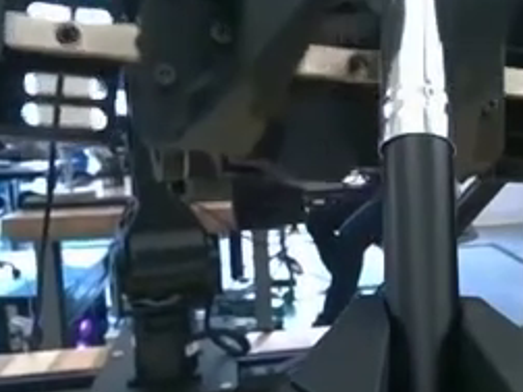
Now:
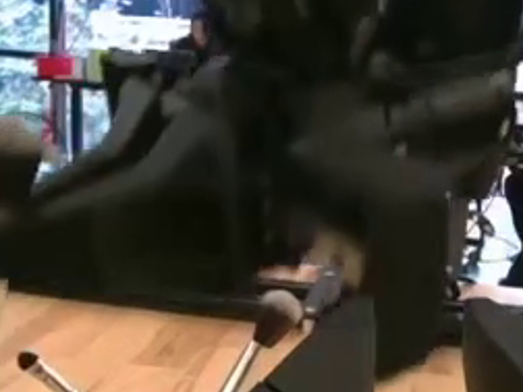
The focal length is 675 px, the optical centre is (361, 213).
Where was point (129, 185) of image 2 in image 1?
moved
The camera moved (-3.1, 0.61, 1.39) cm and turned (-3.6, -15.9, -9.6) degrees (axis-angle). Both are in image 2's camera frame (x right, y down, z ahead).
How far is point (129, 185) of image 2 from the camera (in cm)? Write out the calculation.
In image 1: it moved, so can't triangulate
Depth: about 19.7 cm
